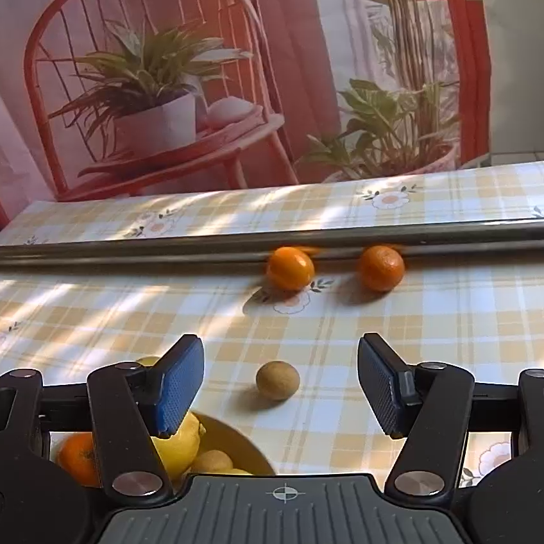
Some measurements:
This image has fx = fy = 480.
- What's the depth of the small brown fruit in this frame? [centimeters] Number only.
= 30.4
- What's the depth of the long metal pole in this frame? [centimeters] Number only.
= 38.0
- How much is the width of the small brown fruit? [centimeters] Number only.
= 2.9
